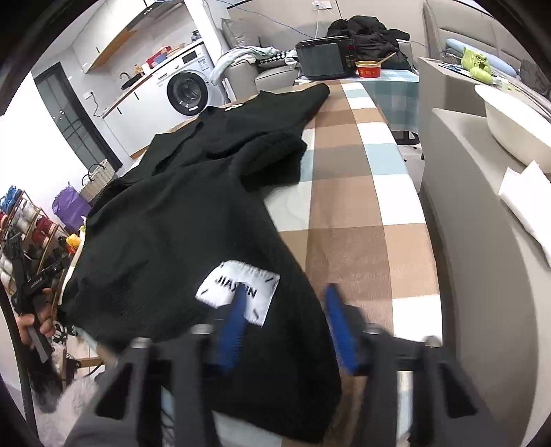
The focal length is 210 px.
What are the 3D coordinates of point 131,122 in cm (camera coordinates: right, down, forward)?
(-192.7, -142.8, 187.6)

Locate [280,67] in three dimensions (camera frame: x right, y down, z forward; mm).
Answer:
(-28, -1389, 1343)

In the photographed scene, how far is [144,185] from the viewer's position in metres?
0.277

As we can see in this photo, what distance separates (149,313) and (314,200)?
19.8 cm

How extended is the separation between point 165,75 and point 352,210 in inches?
93.09

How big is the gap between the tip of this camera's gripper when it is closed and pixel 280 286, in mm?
23

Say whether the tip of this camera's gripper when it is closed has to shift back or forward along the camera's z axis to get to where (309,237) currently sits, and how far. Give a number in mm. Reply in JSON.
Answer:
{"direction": "forward", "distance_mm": 55}

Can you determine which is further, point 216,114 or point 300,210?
point 216,114

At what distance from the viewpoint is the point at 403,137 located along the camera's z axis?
36.30 inches

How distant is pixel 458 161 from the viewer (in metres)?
0.150

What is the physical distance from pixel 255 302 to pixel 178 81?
229.8 centimetres

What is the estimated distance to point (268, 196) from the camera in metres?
0.231

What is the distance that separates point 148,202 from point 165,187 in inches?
1.41

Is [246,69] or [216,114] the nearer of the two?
[216,114]

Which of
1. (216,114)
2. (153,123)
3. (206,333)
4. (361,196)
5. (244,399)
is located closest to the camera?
(206,333)

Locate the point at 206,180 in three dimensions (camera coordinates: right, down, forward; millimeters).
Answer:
(-103, -74, 263)

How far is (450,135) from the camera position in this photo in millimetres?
156

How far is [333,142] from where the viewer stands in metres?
0.269

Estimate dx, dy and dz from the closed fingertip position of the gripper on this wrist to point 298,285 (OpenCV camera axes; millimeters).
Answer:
(8, -5, 1)

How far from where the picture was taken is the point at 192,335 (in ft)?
0.229

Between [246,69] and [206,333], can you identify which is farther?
[246,69]

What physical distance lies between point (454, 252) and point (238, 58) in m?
1.836

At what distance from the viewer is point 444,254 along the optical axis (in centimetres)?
19.8

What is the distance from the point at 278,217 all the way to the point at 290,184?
1.91 inches

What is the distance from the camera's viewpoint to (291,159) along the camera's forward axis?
0.814 ft

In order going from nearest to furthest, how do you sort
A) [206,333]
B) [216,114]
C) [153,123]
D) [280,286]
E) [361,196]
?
[206,333], [280,286], [361,196], [216,114], [153,123]

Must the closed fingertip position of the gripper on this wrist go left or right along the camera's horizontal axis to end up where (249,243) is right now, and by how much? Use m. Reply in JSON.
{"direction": "left", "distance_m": 0.031}
